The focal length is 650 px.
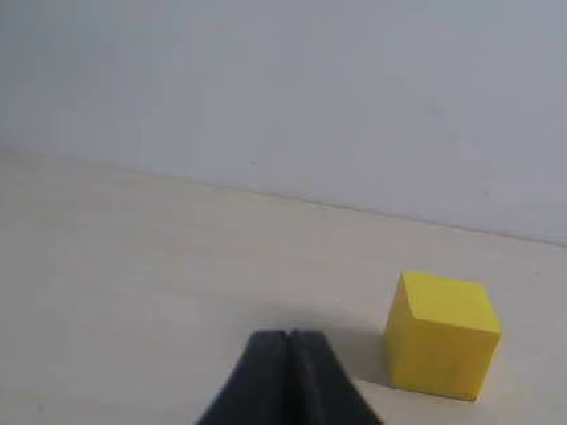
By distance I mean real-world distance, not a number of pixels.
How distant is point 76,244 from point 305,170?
243 mm

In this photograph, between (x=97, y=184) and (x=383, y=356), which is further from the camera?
(x=97, y=184)

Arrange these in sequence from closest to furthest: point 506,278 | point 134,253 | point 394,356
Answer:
1. point 394,356
2. point 134,253
3. point 506,278

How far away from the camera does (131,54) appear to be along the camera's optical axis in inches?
24.44

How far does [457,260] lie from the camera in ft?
2.042

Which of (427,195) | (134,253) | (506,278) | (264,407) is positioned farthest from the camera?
(427,195)

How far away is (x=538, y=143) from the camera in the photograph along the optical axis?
0.640 m

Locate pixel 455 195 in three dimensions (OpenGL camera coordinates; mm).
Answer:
(178, 18, -675)

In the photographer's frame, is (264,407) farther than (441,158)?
No

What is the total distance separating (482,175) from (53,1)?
17.52 inches

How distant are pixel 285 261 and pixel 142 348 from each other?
0.170 meters

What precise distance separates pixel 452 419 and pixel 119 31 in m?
0.441

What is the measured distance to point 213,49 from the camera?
0.612 meters

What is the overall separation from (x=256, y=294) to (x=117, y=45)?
0.280 m

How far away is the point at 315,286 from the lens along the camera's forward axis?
539 millimetres

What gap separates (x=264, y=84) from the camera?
0.625m

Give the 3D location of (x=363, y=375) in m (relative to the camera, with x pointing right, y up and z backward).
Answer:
(0.055, -0.111, -0.447)

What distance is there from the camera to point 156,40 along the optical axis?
0.611 metres

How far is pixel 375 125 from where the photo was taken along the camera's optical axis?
25.16 inches

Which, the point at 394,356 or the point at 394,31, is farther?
the point at 394,31

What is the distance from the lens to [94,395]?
0.392m

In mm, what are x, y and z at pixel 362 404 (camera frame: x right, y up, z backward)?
(11, -27, -91)

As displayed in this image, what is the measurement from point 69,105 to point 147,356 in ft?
1.064
